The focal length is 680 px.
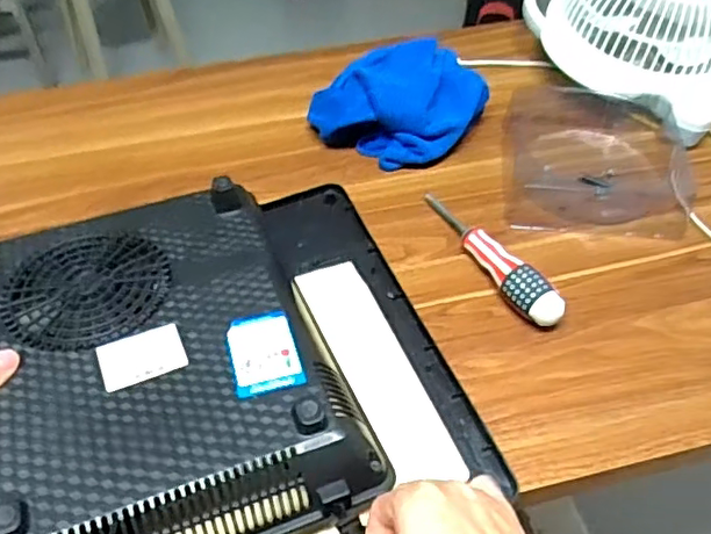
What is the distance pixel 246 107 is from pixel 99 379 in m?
0.410

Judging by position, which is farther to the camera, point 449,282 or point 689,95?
point 689,95

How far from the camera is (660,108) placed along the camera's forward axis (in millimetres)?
733

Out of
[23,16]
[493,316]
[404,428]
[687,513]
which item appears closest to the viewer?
[404,428]

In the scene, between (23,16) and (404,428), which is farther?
(23,16)

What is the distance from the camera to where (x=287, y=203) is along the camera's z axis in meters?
0.662

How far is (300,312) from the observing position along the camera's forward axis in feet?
1.774

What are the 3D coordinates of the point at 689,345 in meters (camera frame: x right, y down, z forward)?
(0.279, 0.066, 0.566)

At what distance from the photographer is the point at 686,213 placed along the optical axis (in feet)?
2.158

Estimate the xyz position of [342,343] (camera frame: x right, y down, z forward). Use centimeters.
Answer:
(-1.1, 6.2, 54.9)

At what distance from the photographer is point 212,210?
1.988ft

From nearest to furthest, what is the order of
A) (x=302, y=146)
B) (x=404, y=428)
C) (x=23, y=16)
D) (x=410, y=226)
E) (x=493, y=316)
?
(x=404, y=428), (x=493, y=316), (x=410, y=226), (x=302, y=146), (x=23, y=16)

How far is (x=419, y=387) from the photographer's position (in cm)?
52.5

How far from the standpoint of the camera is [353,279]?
59.7 cm

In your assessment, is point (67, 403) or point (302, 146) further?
point (302, 146)

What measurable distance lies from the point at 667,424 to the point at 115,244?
1.496 feet

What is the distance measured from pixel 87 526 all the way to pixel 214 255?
9.25 inches

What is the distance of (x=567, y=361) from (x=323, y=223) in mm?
254

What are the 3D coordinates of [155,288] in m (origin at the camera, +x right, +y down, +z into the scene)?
(-0.153, 0.016, 0.517)

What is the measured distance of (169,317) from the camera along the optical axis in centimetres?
49.7

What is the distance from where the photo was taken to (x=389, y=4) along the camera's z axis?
2511 millimetres

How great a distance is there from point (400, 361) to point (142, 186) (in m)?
0.341

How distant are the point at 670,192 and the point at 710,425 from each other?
264 millimetres
